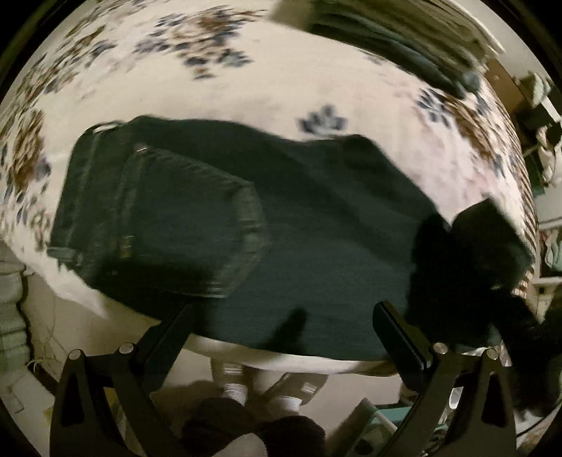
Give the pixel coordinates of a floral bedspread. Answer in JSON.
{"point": [246, 81]}

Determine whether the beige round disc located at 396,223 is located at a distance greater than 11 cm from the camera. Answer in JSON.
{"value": null}

